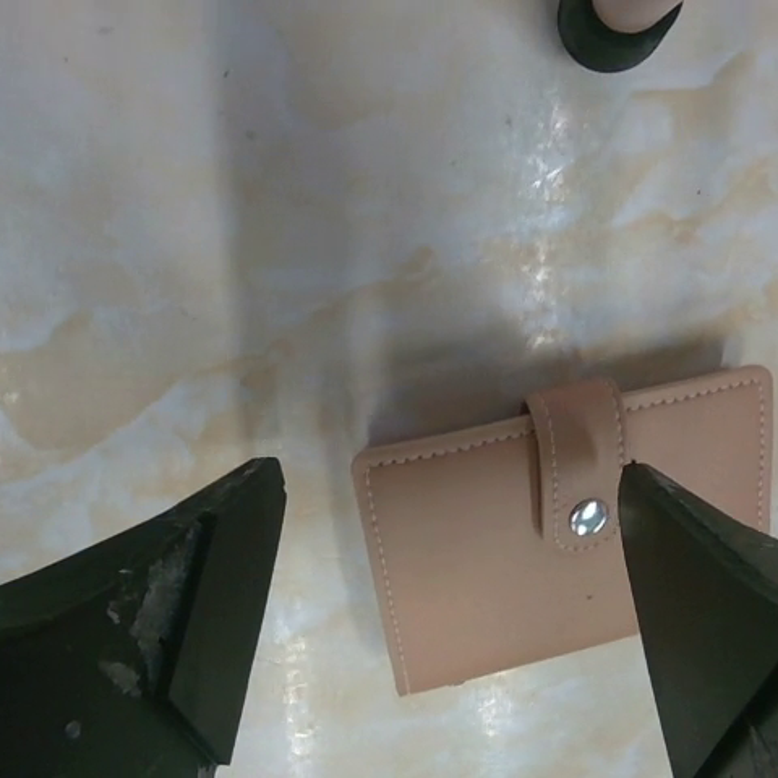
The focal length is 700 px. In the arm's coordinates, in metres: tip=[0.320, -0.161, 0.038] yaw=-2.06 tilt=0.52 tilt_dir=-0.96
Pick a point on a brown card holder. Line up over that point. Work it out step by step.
Brown card holder: at (483, 498)
Where the gripper would land: (437, 462)
Gap right in the image ≈ 0.011 m
Gap up in the image ≈ -0.011 m
Image right, in the arm's axes = (cos(yaw), sin(yaw)) = (cos(-2.06), sin(-2.06)) = (-0.470, -0.883)
Image up, in the arm's axes = (-sin(yaw), cos(yaw)) = (0.883, -0.470)
Move = gap right * image right + gap up * image up = 0.011 * (-0.470, -0.883) + (-0.011) * (0.883, -0.470) = (-0.015, -0.005) m
New position = tip + move = (0.320, -0.161) + (-0.015, -0.005) = (0.305, -0.166) m
Distance to move = sqrt((-0.015)^2 + (-0.005)^2) = 0.016 m
Lined up before moving (within 0.02 m)? 0.016 < 0.02, so yes
